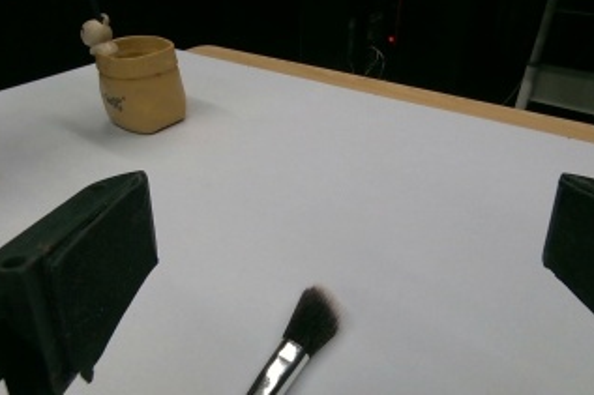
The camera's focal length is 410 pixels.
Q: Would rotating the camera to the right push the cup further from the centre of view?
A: yes
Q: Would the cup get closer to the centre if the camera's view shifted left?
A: yes
